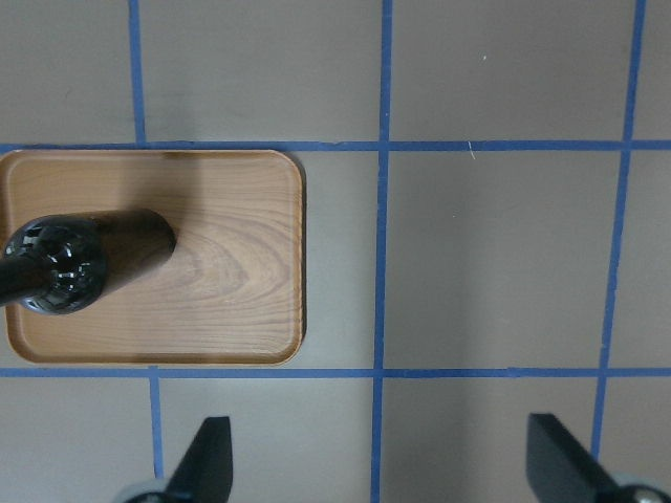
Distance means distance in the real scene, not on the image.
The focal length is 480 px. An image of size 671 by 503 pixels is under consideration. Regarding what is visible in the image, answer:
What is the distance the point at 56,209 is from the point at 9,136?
8.4 cm

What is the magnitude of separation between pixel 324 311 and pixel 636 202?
0.34m

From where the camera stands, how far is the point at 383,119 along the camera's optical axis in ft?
1.58

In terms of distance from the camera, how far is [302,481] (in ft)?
1.79

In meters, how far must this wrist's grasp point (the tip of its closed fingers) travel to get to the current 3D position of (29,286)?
0.26

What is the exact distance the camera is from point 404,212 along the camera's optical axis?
1.633 ft

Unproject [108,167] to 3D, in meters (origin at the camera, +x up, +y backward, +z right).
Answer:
(0.085, -0.491, -0.235)

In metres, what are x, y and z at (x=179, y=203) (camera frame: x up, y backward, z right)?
(0.048, -0.497, -0.164)

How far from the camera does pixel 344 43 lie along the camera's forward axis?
0.47 meters

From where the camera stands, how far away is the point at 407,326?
0.52 m

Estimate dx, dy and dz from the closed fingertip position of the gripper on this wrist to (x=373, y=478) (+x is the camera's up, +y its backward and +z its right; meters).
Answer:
(-0.198, -0.385, 0.026)

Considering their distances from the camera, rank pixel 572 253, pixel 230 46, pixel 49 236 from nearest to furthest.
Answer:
pixel 49 236, pixel 230 46, pixel 572 253

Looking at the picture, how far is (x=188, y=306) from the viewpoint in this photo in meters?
0.51

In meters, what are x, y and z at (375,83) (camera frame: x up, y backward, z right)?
(0.165, -0.477, 0.035)

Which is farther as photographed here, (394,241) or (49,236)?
(394,241)

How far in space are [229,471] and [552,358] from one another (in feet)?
1.52

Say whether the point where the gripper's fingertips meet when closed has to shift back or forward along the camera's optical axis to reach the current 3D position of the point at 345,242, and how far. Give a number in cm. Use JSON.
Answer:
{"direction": "forward", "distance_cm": 34.3}

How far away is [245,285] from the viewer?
1.672 feet

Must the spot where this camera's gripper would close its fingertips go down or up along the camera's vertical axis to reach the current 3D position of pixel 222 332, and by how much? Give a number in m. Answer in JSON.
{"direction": "down", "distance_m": 0.029}

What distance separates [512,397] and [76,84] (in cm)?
55.7

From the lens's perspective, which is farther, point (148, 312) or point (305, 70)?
point (148, 312)

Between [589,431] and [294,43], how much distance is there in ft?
1.70

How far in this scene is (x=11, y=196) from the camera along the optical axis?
19.49 inches

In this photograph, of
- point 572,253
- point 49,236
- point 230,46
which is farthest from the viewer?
point 572,253

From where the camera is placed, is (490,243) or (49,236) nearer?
(49,236)

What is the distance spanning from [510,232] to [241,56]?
0.32 meters

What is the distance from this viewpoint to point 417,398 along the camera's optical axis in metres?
0.53
